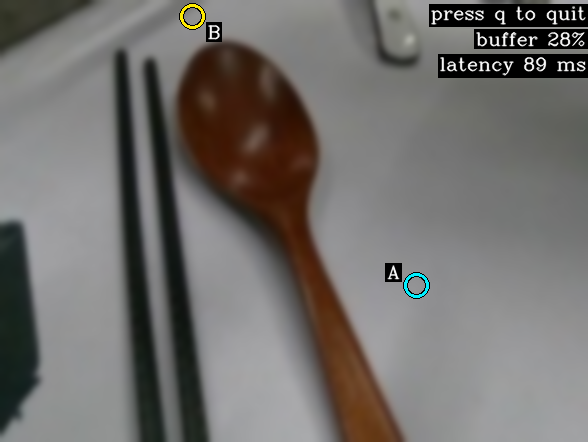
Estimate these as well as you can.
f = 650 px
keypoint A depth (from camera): 18.1 cm
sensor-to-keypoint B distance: 25.5 cm
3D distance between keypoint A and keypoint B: 14.5 cm
